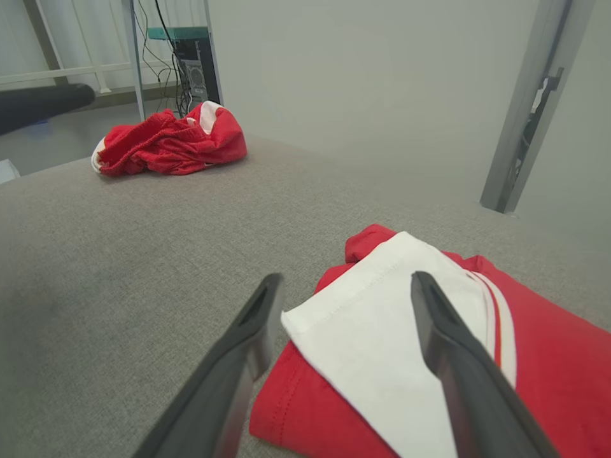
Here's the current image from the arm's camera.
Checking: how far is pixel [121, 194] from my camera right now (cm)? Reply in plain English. Roughly 37.5 cm.
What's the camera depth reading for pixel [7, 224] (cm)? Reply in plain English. Estimated at 34.6 cm.
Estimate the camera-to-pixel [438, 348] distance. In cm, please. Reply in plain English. It's 7.7 cm away.
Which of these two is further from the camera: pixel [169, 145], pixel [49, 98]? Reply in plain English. Pixel [169, 145] is further away.
